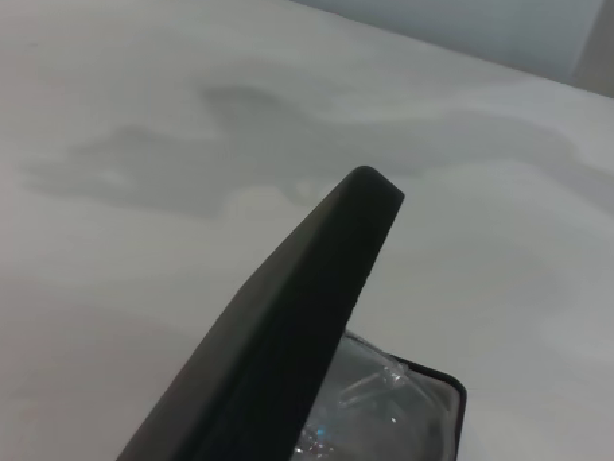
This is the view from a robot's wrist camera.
depth reading for the spot at (383, 395) = 0.278 m
the spot at (587, 146) depth from viewpoint = 0.567 m
the spot at (555, 111) depth (from camera) = 0.623 m
the spot at (498, 163) depth = 0.499 m
measured distance the spot at (498, 163) to the spot at (555, 111) = 0.151 m
depth order the spot at (304, 194) vs the spot at (505, 135) - farther = the spot at (505, 135)
the spot at (587, 146) to the spot at (505, 135) dist = 0.063 m
